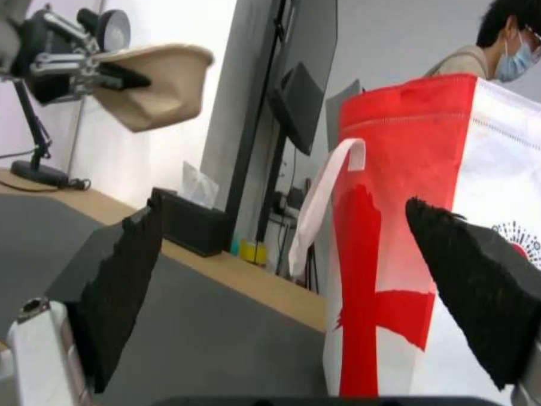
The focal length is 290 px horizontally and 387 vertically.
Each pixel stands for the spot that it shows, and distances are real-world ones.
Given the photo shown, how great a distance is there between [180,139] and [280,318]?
66.9cm

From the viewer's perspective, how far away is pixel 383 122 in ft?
0.705

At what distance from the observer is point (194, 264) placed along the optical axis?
2.310ft

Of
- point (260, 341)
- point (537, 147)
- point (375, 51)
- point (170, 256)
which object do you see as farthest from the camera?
point (375, 51)

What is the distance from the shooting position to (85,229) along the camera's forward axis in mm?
645

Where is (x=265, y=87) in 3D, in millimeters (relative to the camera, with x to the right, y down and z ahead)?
(-19, -327, 1096)

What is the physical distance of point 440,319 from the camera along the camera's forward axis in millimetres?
201

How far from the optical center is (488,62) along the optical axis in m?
1.205

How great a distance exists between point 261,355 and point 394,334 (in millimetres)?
241

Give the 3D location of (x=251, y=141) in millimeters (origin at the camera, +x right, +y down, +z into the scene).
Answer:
(-72, -174, 1085)

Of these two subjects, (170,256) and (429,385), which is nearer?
(429,385)

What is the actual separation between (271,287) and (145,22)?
861mm

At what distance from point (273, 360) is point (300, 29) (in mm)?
794

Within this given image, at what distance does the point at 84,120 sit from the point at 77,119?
0.022 metres

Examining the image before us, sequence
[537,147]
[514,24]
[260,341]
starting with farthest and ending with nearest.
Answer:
[514,24] > [260,341] > [537,147]

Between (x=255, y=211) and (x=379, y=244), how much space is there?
1.274 meters

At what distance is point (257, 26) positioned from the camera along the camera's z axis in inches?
45.65

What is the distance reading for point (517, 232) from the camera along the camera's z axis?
198 mm

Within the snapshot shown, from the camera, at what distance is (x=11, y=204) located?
627 mm

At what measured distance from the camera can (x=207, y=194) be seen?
0.821 m

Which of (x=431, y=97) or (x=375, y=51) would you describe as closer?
(x=431, y=97)

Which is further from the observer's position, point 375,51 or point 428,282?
point 375,51

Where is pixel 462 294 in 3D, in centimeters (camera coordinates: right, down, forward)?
(6.4, 2.3, 9.8)
